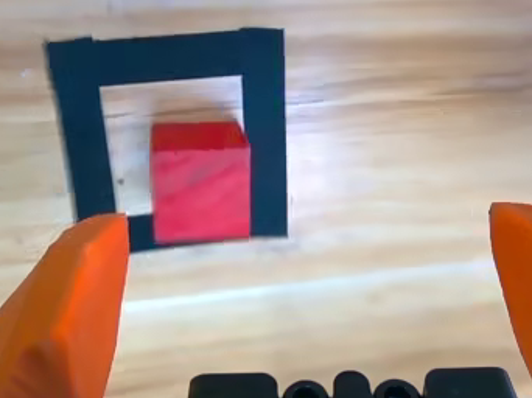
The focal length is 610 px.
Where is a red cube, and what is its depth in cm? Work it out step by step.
Location: (199, 162)
Endpoints: (151, 183), (249, 181)
Size in the image = sqrt((249 - 151)^2 + (183 - 181)^2) = 98 px
Physical size ≈ 3.9 cm
Depth = focal length * physical size / size in the image = 610 * 3.9 / 98 = 24.3 cm
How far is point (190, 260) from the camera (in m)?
0.30
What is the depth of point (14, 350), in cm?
9.2
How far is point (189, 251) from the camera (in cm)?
30.3
